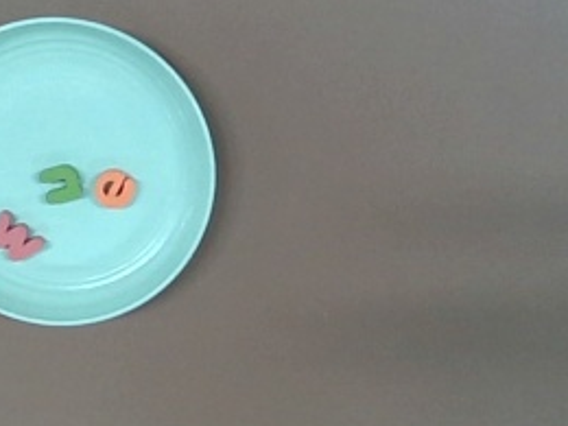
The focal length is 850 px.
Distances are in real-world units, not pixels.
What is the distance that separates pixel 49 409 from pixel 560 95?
403 millimetres

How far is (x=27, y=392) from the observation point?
576mm

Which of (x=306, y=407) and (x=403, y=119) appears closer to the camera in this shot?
(x=403, y=119)

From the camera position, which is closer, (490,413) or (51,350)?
(51,350)

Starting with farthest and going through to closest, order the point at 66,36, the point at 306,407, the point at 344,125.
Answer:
the point at 306,407 > the point at 344,125 > the point at 66,36

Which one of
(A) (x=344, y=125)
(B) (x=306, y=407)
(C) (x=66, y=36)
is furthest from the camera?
(B) (x=306, y=407)

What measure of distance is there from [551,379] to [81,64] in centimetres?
38.6

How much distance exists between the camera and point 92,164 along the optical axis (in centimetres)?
53.9

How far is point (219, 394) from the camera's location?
0.593 m

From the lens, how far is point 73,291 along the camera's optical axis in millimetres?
554

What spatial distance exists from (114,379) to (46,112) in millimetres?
191

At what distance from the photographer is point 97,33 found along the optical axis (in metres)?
0.506

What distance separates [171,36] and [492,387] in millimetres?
328

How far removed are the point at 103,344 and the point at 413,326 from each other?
0.698 feet

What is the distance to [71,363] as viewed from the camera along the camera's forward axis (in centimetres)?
57.5

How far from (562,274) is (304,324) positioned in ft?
0.579

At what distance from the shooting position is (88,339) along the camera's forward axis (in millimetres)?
572

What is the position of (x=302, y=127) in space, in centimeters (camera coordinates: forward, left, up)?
(55.5, -1.1, 5.5)

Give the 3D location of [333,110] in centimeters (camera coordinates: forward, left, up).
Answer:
(55.5, -3.0, 6.6)

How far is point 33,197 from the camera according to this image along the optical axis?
53.9 centimetres

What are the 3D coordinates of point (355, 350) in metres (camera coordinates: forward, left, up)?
(0.596, -0.047, -0.094)

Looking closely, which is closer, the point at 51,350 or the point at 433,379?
the point at 51,350

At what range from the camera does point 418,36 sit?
21.64 inches
